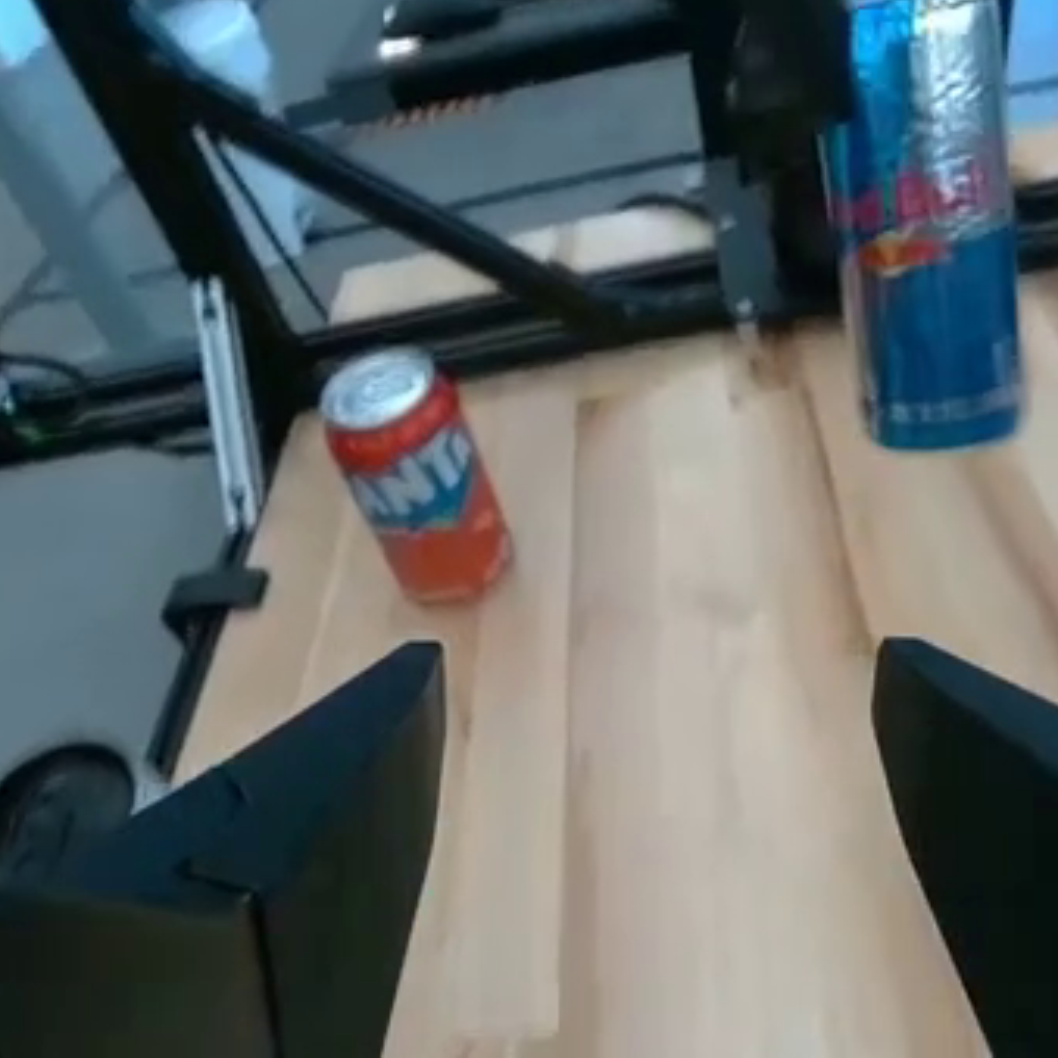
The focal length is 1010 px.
Input: If the photo were cut along a vertical line running between the blue can at pixel (928,220) and the orange can at pixel (422,475), which piece would hold the blue can at pixel (928,220), the left or right one?
A: left
B: right
Output: B: right
Input: If every pixel's x is replaced by image width minus x, does the blue can at pixel (928,220) then sit to the left or right of the orange can at pixel (422,475)?
A: right
B: left
Output: B: left
Input: Which statement about distance from the camera is false: the orange can at pixel (422,475) is nearer or the blue can at pixel (928,220) is nearer?
A: the blue can is nearer
B: the orange can is nearer
Output: B: the orange can is nearer
Input: Would it be incorrect to say the orange can at pixel (422,475) sits farther from the lens than the blue can at pixel (928,220)?
A: no
B: yes
Output: A: no
Input: If pixels are streamed from the bottom row upward, does the orange can at pixel (422,475) arrive after the blue can at pixel (928,220)?
A: no
B: yes
Output: A: no
